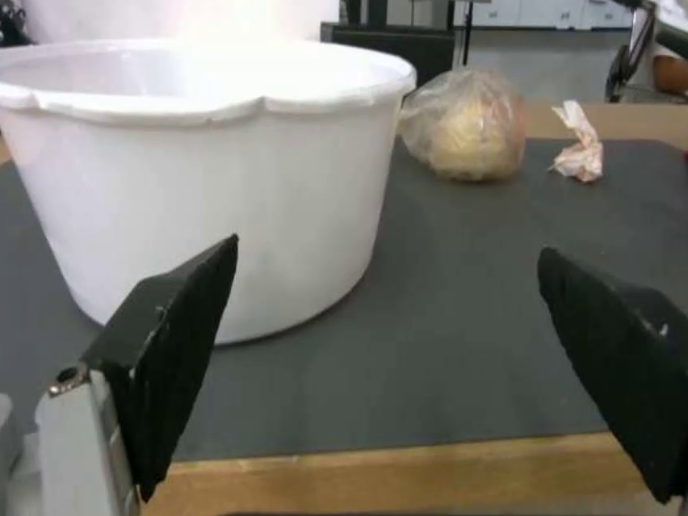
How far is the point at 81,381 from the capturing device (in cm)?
7.5

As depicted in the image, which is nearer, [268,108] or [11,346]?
[268,108]

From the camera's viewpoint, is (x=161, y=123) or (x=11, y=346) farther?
(x=11, y=346)

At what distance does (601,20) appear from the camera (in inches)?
102.80

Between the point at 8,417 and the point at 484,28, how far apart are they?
2970mm

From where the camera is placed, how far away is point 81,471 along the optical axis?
0.203ft

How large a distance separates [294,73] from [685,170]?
44.4 centimetres

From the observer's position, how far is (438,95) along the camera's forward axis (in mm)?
375

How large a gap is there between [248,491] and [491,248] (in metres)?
0.206

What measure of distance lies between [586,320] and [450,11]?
2.683 metres

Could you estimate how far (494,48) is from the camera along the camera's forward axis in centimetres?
280.5

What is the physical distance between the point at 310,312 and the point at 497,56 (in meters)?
3.064

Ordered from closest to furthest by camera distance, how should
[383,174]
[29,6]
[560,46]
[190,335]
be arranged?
[190,335] → [383,174] → [29,6] → [560,46]

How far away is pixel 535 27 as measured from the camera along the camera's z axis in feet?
8.579

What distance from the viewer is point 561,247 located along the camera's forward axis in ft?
0.921

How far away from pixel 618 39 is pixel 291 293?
11.549ft

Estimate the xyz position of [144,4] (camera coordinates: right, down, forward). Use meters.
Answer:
(-0.357, -0.340, 0.706)

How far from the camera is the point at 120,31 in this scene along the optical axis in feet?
2.349

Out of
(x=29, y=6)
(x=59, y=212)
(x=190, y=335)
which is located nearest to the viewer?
(x=190, y=335)

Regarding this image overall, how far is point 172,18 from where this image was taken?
0.712 m

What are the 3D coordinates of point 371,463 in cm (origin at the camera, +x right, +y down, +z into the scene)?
(1.1, 6.1, 15.5)

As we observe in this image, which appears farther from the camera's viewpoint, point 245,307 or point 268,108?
point 245,307

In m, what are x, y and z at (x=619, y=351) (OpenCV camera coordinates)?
(0.065, 0.017, 0.089)
